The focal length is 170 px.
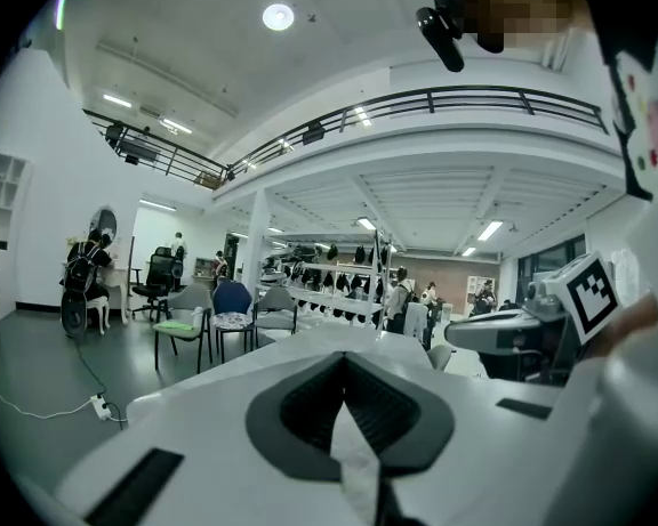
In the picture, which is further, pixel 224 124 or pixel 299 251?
pixel 224 124

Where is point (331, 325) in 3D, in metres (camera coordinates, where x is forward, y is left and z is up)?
(1.108, -0.017, -0.422)

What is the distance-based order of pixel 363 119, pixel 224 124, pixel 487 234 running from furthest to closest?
1. pixel 224 124
2. pixel 487 234
3. pixel 363 119

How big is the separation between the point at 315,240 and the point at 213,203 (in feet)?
10.639

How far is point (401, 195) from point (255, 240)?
2.491 m

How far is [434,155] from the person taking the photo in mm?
1332

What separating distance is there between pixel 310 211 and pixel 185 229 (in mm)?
3320

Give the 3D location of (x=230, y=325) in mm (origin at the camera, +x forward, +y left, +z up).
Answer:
(1474, 950, -596)

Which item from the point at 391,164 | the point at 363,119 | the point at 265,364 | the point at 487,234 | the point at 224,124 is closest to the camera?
the point at 265,364

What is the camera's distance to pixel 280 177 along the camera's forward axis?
242.5 cm

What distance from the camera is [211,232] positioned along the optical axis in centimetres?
438.7

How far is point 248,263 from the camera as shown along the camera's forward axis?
8.278 ft

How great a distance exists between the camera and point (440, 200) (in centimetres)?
247.3

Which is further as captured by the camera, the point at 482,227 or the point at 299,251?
the point at 482,227

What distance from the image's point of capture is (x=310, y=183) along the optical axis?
7.861 feet

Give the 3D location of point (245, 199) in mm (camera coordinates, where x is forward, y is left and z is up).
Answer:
(3182, 1694, 1287)

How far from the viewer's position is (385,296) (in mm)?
2034

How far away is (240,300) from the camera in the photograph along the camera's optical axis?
1.789 metres

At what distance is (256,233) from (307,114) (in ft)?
10.521

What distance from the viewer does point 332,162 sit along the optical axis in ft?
6.299

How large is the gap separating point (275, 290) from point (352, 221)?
2.875 meters

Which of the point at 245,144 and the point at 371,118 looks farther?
the point at 245,144

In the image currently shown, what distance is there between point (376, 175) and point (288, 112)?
304.3 centimetres
